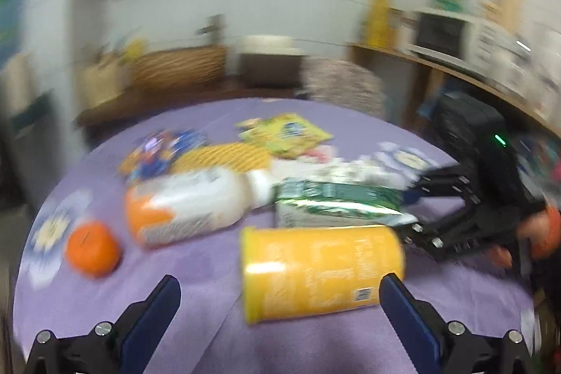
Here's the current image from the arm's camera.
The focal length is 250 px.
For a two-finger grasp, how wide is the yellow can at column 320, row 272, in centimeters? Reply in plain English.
From the image, the width of the yellow can at column 320, row 272 is estimated at 6.1 centimetres.
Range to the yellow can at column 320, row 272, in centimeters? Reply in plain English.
In this image, the depth of the yellow can at column 320, row 272 is roughly 15.0 centimetres.
